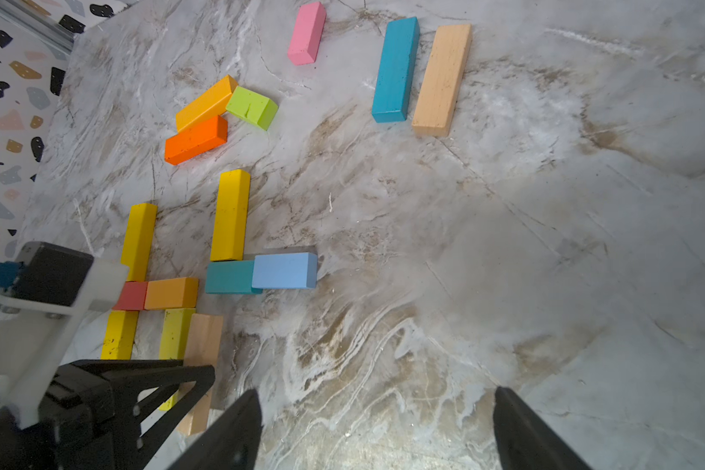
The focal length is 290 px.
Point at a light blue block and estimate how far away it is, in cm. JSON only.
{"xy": [394, 80], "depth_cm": 25.7}
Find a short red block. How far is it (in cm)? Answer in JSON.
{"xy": [132, 298], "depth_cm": 32.3}
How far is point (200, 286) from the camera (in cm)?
30.9
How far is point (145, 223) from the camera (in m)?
0.351
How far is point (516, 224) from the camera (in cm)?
20.8
